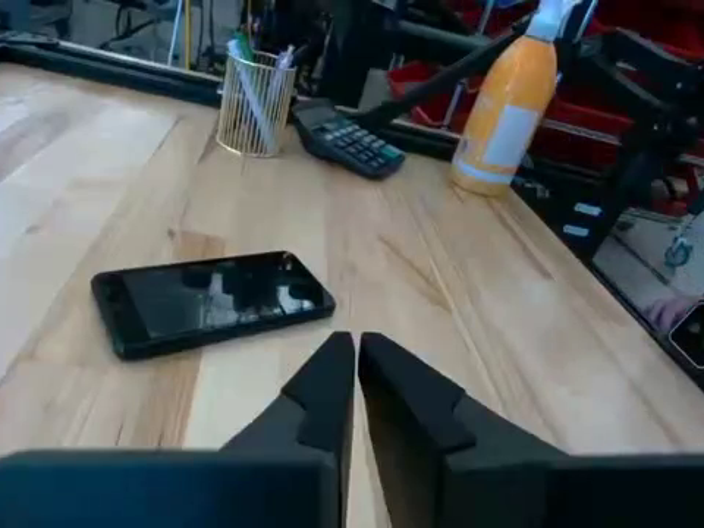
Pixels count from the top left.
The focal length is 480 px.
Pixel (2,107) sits 46.2 centimetres from the camera.
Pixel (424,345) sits 34.4 centimetres from the camera.
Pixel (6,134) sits 41.9 centimetres from the camera.
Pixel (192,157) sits 49.3 centimetres from the camera.
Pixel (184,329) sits 27.8 centimetres from the camera.
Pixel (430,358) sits 33.5 centimetres from the camera.
